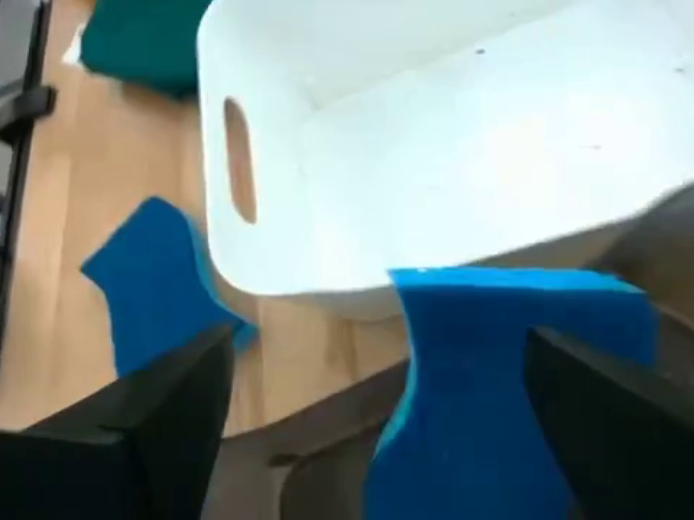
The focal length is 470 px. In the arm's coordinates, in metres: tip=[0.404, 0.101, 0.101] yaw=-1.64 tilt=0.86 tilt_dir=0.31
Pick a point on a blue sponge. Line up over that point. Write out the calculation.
Blue sponge: at (508, 347)
Where the gripper would land: (401, 357)
Offset right in the image ≈ 0.026 m
Offset up in the image ≈ 0.001 m
Image right, in the arm's axes = (cos(yaw), sin(yaw)) = (cos(-1.64), sin(-1.64)) = (-0.069, -0.998)
Image up, in the arm's axes = (-sin(yaw), cos(yaw)) = (0.998, -0.069)
Move = offset right · image right + offset up · image up = 0.026 · (-0.069, -0.998) + 0.001 · (0.998, -0.069) = (-0.001, -0.026) m
Target = tip + move = (0.404, 0.101) + (-0.001, -0.026) = (0.403, 0.075) m
Distance to move = √((-0.001)² + (-0.026)²) = 0.026 m
Lined up already (within 0.02 m)? 0.026 ≥ 0.02, so no
